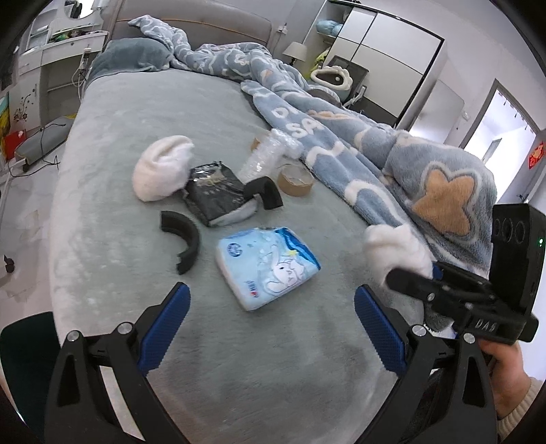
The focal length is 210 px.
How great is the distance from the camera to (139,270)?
126mm

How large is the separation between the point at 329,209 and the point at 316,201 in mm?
20

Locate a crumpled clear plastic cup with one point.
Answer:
[264,157]

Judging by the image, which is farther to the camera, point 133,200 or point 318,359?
point 133,200

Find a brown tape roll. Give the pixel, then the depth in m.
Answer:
[295,179], 0.258 m

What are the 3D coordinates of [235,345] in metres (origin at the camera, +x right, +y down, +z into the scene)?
(-0.023, 0.076, 0.117)

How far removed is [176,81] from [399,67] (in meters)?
2.045

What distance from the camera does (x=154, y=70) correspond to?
1.974 feet

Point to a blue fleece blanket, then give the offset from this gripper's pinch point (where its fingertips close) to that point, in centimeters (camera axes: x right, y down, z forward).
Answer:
(392, 164), offset (19.4, -13.3, 15.4)

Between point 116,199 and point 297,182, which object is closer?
point 116,199

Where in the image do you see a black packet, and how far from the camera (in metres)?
[215, 191], 0.189 metres

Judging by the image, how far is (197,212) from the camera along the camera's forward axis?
0.178 meters

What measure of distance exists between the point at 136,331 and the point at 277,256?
0.106m

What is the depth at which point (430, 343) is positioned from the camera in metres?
0.053

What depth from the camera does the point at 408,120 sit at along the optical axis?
63.11 inches

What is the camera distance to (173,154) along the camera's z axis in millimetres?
161

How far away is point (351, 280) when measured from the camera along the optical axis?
0.191 metres

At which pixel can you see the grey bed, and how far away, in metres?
(137,137), 0.239 metres

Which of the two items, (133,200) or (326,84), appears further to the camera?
(326,84)

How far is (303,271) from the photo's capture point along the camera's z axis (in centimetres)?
14.8

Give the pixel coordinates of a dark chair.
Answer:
(24, 352)

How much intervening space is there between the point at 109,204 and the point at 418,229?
0.390 meters

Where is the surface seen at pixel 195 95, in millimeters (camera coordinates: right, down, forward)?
(-202, -346, 452)
